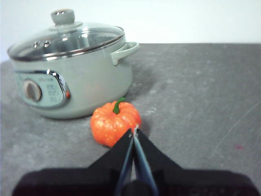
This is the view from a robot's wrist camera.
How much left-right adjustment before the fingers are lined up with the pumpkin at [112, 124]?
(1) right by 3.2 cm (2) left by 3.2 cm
2
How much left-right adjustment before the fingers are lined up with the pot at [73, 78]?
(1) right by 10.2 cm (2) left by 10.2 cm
2
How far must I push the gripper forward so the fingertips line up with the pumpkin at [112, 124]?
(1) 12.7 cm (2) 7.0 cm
1
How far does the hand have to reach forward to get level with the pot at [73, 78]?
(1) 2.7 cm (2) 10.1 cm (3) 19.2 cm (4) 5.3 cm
3
